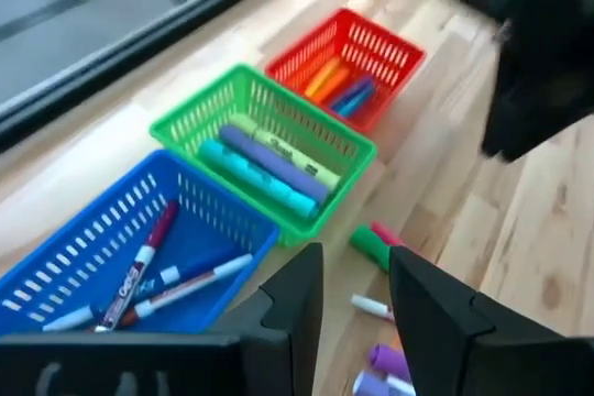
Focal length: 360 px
**With a left-right mirroring error, which side of the gripper would the yellow-green marker seen at (295, 157) show up on in the camera image, right or left?**
Right

**If the image were mistakenly rotated a full 360 degrees, which side of centre would the green basket seen at (196, 110) land on, right or left?**
Left

